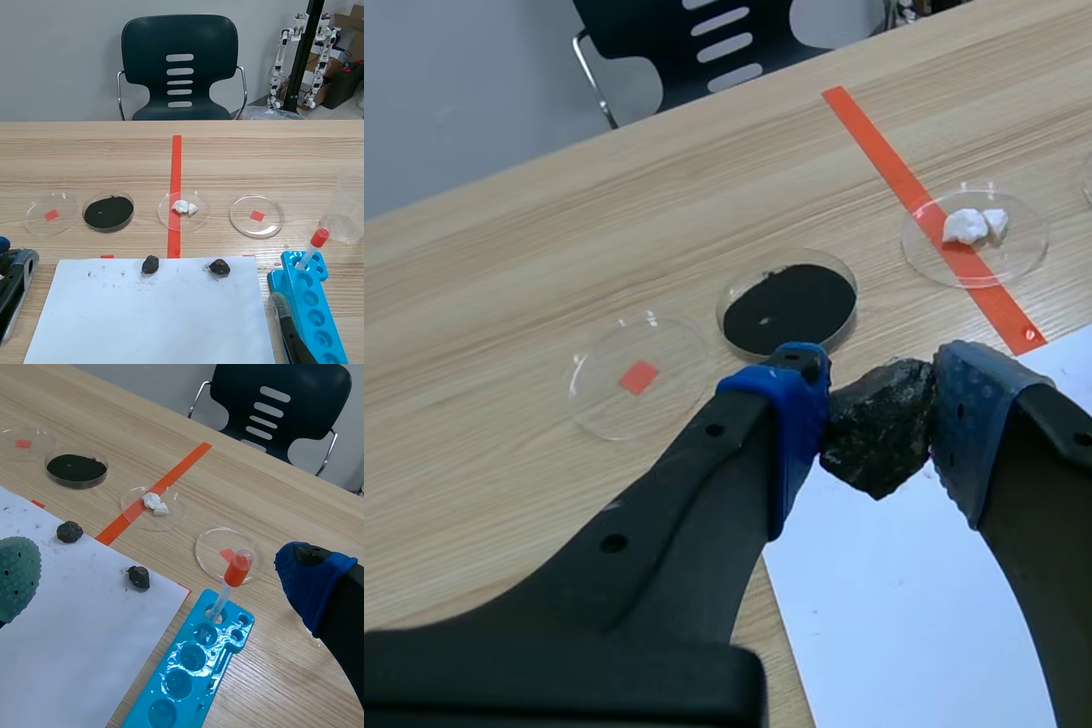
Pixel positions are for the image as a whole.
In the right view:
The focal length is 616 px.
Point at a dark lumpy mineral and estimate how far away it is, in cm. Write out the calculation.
Position in the image: (877, 444)
Endpoints: (870, 494), (882, 365)
Apparent size = √((882 − 870)² + (494 − 365)²) = 130 px
True size ≈ 3.0 cm
Depth = focal length × true size / apparent size = 616 × 3.0 / 130 = 14.2 cm
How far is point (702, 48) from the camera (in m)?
1.118
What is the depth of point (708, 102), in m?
0.567
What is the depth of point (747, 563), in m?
0.114
